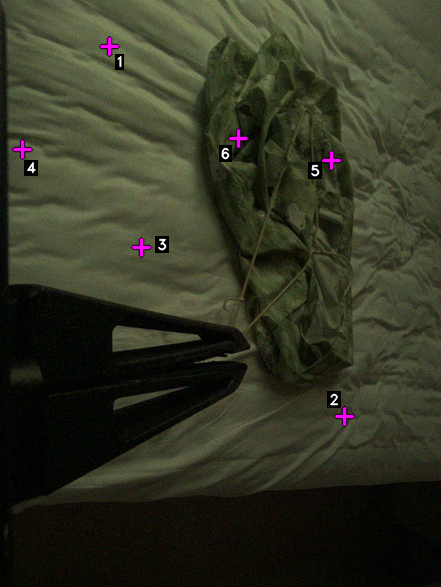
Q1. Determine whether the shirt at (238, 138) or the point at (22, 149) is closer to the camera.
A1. the point at (22, 149)

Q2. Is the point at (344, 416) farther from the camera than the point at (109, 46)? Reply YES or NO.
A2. YES

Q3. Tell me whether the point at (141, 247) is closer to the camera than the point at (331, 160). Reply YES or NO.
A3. YES

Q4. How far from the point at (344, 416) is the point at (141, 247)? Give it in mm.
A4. 516 millimeters

